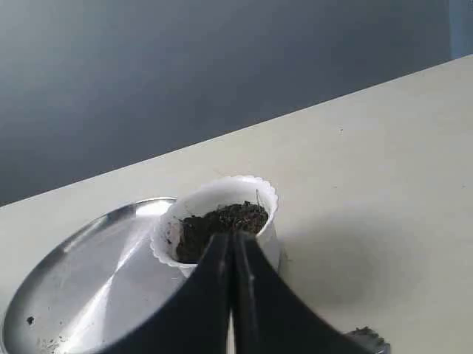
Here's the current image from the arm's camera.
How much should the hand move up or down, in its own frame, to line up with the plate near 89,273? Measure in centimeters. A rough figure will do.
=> 23 cm down
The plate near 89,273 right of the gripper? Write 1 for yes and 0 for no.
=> 0
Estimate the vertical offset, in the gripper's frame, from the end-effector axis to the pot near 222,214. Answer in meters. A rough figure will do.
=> 0.11 m down
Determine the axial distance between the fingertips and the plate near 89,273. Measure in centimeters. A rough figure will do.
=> roughly 30 cm
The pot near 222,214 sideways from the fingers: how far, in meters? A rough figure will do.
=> 0.01 m left
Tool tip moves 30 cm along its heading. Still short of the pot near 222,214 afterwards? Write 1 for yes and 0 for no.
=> 0
